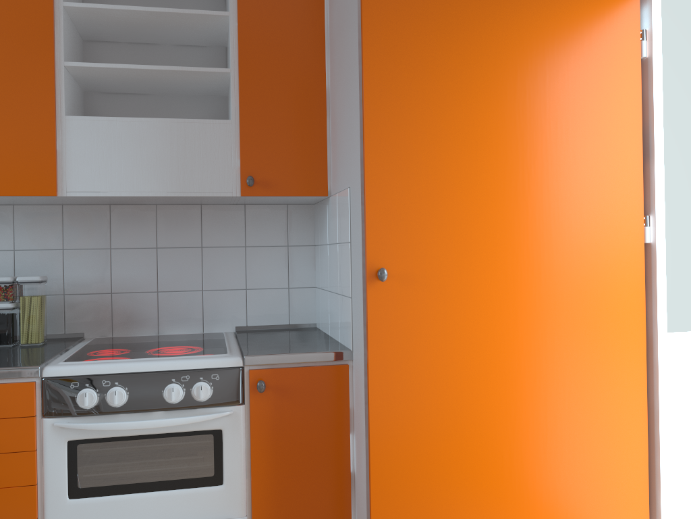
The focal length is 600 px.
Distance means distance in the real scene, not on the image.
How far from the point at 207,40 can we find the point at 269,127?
1.84 feet

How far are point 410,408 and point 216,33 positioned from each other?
1664mm

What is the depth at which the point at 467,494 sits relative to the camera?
5.90ft

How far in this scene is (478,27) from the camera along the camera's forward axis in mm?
1804

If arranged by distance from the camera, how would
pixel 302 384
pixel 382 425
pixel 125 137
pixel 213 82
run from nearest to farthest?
1. pixel 382 425
2. pixel 302 384
3. pixel 125 137
4. pixel 213 82

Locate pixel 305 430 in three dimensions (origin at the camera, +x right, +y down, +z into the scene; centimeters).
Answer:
(-7, 59, 198)

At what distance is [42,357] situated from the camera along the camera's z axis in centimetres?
199

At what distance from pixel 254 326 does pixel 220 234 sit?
1.39 feet

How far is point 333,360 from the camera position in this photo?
2.00 meters

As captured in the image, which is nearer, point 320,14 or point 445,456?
point 445,456

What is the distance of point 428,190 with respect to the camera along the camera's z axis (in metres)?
1.79

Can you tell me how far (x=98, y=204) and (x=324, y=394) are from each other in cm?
126

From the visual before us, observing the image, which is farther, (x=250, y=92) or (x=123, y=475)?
(x=250, y=92)

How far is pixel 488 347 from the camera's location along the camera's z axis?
1.81m

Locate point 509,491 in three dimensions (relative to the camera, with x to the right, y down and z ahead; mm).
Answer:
(550, 723, 1812)

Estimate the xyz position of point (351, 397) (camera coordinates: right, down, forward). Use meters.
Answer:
(0.08, 0.49, 2.03)

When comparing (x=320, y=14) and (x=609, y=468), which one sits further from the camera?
(x=320, y=14)

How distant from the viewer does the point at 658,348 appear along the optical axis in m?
1.85

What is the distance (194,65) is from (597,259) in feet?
5.88

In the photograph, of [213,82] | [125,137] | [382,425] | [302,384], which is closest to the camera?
[382,425]

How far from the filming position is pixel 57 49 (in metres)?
2.14

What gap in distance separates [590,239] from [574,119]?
370 millimetres

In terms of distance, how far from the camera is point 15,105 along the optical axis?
210cm
